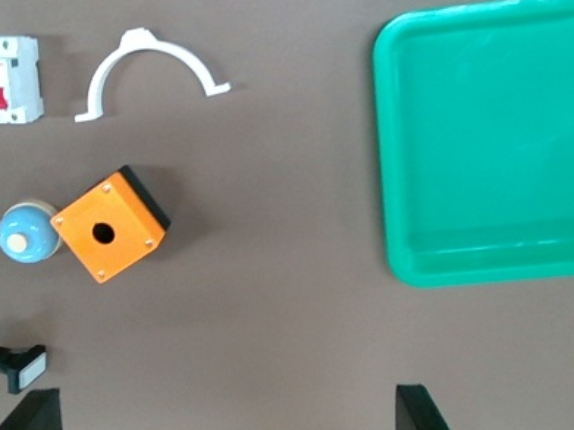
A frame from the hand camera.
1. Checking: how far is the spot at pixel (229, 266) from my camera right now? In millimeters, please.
600mm
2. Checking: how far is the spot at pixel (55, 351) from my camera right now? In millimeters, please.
641mm
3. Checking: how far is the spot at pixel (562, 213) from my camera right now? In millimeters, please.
570mm
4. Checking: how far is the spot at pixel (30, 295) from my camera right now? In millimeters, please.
618mm
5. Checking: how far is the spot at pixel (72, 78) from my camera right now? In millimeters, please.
538mm
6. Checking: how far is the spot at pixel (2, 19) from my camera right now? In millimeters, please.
521mm
